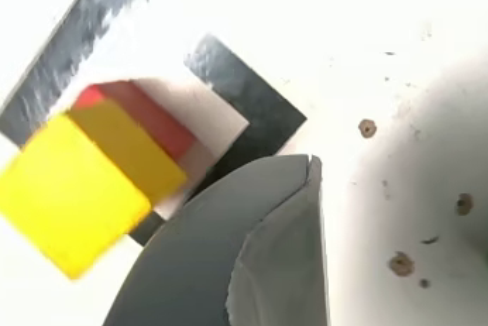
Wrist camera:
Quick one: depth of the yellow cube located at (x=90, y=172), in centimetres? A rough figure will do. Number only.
17

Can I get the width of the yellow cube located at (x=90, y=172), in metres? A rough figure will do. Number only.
0.05

